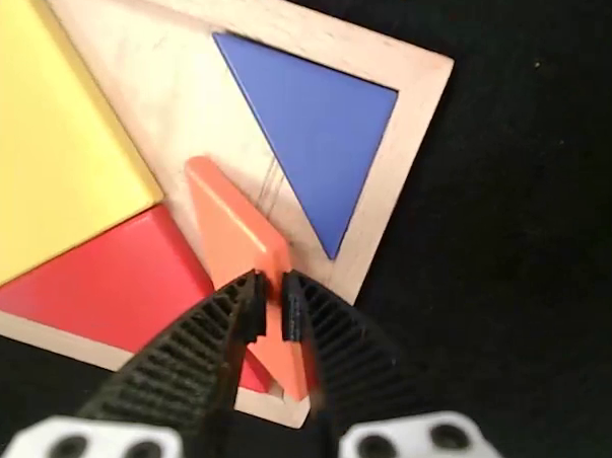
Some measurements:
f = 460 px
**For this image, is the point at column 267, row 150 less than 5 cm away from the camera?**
no

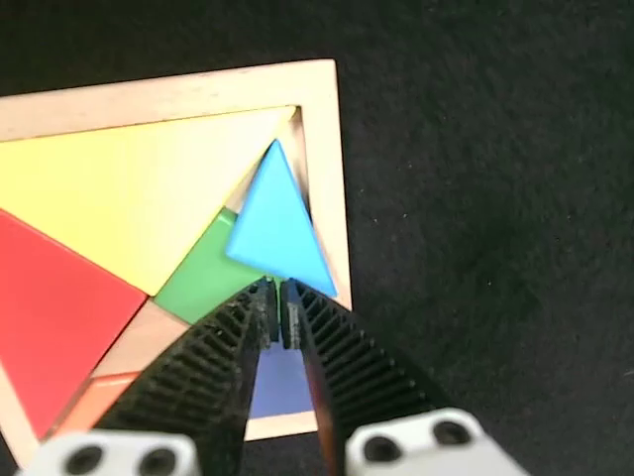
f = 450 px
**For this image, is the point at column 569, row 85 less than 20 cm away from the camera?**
yes

